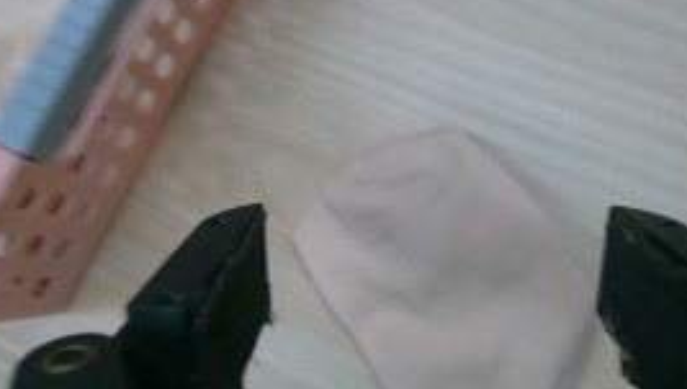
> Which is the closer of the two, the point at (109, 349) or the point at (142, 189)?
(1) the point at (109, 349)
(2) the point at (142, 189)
1
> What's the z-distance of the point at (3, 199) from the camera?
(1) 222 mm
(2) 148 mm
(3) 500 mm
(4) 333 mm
2
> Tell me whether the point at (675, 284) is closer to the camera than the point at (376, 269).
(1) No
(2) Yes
2
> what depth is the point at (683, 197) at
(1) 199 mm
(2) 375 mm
1
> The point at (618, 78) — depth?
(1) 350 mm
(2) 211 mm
2
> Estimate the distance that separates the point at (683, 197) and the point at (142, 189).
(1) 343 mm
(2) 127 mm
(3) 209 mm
3
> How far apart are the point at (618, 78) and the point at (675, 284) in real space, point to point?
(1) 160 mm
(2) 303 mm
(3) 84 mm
1
